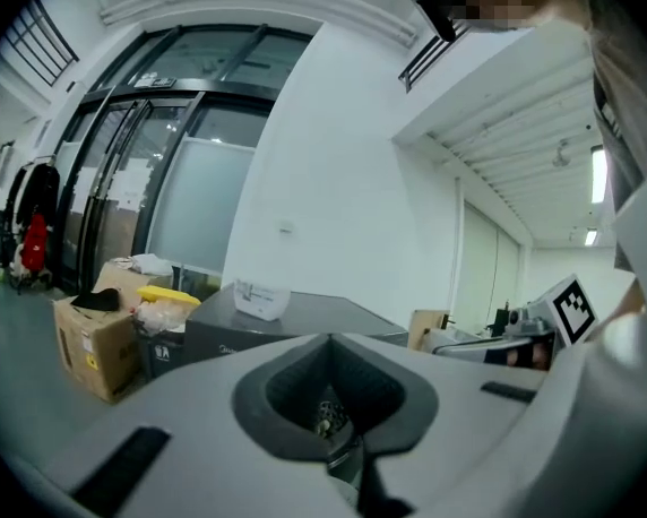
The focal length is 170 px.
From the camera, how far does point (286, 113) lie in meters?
1.171

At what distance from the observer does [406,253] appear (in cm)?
152.4

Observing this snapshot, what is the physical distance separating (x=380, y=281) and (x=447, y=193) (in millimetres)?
1440

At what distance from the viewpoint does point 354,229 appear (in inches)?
53.68

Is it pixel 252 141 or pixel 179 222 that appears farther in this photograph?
pixel 252 141

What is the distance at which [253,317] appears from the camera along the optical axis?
0.413 meters

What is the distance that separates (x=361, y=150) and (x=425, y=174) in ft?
2.739

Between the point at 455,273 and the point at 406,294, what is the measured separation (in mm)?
826

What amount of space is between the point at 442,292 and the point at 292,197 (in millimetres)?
1890

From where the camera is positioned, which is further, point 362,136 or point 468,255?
point 468,255

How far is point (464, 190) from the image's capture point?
1865mm

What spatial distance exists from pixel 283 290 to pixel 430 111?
1.761m

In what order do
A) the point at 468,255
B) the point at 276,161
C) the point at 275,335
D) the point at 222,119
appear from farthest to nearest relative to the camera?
1. the point at 468,255
2. the point at 222,119
3. the point at 276,161
4. the point at 275,335

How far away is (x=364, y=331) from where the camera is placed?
1.468ft

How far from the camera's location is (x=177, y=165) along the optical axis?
1226mm

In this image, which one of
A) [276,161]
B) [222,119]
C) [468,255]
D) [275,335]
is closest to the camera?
[275,335]

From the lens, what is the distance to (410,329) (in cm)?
153.7

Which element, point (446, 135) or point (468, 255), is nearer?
point (446, 135)

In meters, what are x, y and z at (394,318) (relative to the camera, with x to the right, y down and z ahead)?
(0.667, 0.569, 1.505)

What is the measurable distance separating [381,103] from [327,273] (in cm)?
194.1

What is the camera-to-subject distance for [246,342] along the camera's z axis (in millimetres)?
326

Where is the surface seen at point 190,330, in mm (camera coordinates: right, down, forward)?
(-282, 155, 298)

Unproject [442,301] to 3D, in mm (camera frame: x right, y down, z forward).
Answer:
(1387, 509, 1721)
